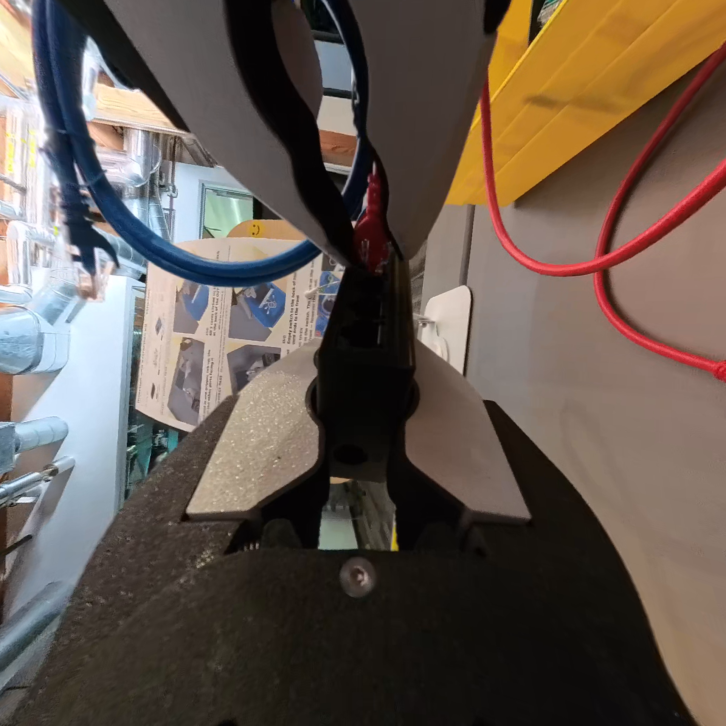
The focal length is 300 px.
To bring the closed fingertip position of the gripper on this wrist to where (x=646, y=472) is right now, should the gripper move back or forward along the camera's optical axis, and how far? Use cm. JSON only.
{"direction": "forward", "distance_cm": 4.1}

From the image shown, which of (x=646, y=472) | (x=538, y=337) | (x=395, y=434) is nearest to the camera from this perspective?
(x=395, y=434)

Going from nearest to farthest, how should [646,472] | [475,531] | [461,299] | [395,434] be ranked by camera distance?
[475,531] < [395,434] < [646,472] < [461,299]

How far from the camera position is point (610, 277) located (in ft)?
0.715

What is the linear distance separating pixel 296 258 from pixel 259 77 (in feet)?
0.177

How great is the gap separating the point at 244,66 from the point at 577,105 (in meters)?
0.241

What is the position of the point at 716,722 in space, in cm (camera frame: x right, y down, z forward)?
(16.9, 17.2, 14.6)

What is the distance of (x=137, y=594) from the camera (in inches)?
1.97

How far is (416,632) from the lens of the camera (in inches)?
1.72

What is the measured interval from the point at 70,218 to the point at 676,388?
0.969 feet

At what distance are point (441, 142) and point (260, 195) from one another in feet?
0.158

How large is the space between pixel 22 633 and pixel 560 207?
3656 millimetres

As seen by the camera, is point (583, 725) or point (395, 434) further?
point (395, 434)

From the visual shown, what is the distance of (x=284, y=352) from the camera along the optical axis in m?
0.410

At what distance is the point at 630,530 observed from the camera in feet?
0.624

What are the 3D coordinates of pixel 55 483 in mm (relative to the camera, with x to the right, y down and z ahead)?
(-2442, 954, 2421)

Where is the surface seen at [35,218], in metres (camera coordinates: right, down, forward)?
(-2.263, -0.999, 2.104)

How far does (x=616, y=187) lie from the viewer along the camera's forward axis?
21.9 centimetres

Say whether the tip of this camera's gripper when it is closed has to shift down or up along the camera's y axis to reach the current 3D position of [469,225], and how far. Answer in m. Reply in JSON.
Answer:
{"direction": "up", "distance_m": 0.188}

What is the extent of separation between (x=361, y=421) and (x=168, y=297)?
51.9 centimetres

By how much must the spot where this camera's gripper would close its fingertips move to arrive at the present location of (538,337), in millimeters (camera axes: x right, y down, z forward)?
(163, -15, 138)

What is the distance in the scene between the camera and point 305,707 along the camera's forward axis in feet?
0.123

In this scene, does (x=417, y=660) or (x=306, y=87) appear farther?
(x=306, y=87)

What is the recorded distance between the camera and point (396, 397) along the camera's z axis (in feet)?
0.258

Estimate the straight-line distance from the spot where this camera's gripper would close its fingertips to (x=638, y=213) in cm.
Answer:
21.3

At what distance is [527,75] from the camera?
0.581 feet

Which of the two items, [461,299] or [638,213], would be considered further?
[461,299]
